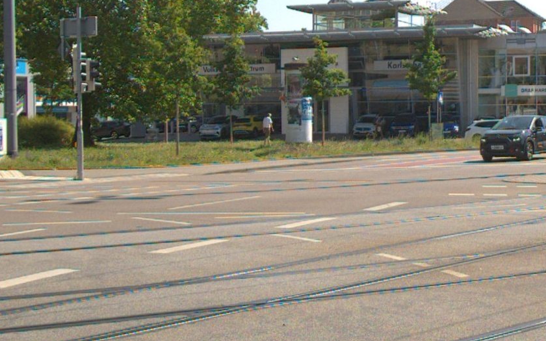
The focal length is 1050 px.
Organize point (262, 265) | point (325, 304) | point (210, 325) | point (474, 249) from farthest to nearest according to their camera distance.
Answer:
point (474, 249) > point (262, 265) > point (325, 304) > point (210, 325)

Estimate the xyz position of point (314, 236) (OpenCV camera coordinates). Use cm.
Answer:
(56, 83, 1394)

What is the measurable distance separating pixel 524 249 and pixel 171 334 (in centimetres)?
555

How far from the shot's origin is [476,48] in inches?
3029

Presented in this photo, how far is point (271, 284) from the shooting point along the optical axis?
9.93 m

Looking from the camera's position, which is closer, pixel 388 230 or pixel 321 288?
pixel 321 288

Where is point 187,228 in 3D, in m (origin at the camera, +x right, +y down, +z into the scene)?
(-1.22, 0.80, 15.43)

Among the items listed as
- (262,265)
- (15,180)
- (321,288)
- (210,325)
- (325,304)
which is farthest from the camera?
(15,180)

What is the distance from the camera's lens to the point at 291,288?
9.66 metres

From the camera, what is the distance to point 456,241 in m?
12.9

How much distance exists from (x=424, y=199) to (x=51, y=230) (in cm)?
706

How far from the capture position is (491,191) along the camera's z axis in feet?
67.6

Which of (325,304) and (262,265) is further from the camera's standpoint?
(262,265)

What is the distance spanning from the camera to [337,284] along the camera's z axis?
9.77 meters

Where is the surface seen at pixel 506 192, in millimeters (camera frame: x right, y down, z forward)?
(4613, 423, 20557)

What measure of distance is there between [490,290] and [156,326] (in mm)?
2961

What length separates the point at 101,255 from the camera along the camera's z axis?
40.4 ft

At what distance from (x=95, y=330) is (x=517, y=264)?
15.4 ft

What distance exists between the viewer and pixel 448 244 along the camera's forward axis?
12731 mm

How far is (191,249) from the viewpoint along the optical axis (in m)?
12.9

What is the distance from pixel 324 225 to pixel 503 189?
23.3ft

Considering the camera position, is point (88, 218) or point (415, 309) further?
point (88, 218)

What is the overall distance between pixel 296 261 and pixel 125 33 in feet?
131
